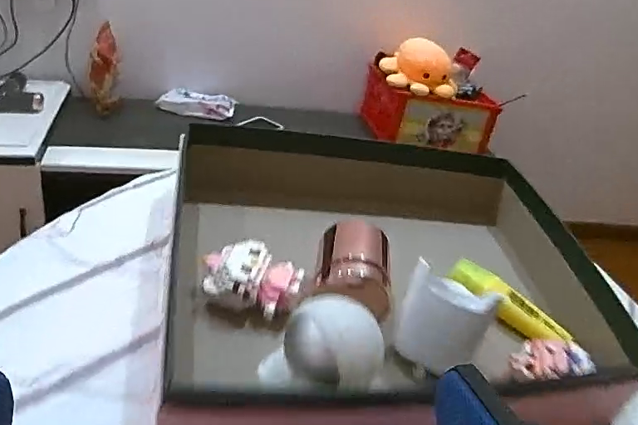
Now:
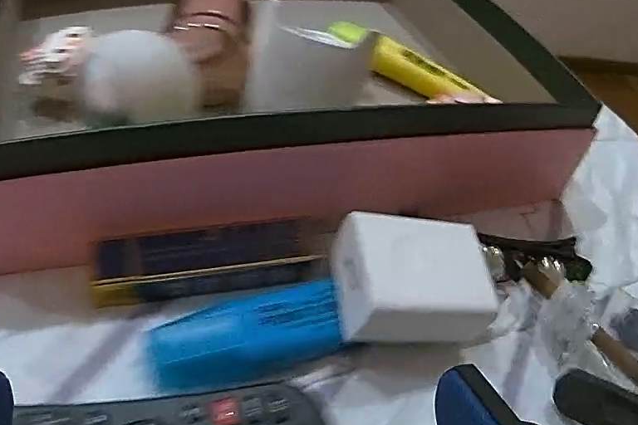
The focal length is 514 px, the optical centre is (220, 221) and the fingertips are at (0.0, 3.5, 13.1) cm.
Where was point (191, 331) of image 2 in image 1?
out of view
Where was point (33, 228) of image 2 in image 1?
out of view
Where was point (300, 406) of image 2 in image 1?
out of view
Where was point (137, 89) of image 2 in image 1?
[345, 355]
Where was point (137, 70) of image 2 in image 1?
[345, 339]
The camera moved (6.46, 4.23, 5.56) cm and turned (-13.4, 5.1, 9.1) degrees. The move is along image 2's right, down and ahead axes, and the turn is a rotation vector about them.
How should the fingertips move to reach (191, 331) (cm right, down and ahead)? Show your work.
Match in image 1: out of view, so can't triangulate
Estimated depth ≈ 15.4 cm
Right of the camera = (x - centre x) · depth / focal length = (191 - 220) · 15.4 / 514 = -0.9 cm
Down from the camera = (y - centre y) · depth / focal length = (331 - 221) · 15.4 / 514 = 3.3 cm
From the fingertips = (right, down, depth) - fingertips = (-0.9, 3.3, 15.4) - (0.0, 3.5, 13.1) = (-0.9, -0.2, 2.3) cm
Between the fingers? no
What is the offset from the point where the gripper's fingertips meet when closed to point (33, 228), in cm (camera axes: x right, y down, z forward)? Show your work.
Match in image 1: out of view, so can't triangulate
Estimated depth ≈ 17.0 cm
Right of the camera ≈ -6.5 cm
Down from the camera ≈ 0.3 cm
From the fingertips = (right, down, depth) - fingertips = (-6.5, 0.3, 17.0) - (0.0, 3.5, 13.1) = (-6.5, -3.2, 3.9) cm
Between the fingers? no
